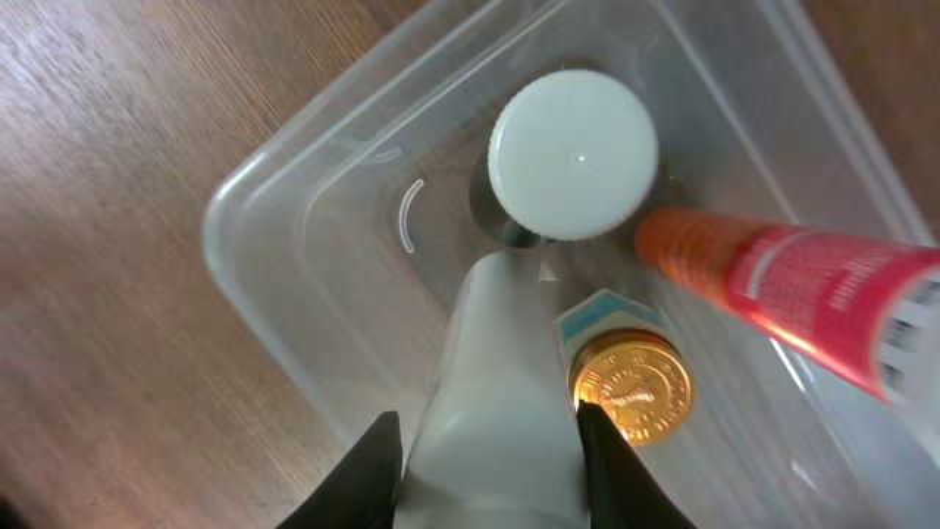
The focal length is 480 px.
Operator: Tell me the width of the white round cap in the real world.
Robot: The white round cap is approximately 1.2 inches in width.
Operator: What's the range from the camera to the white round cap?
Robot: Looking through the camera, the white round cap is about 3.3 inches away.
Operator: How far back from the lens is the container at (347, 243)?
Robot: The container at (347, 243) sits 8.3 inches from the camera.
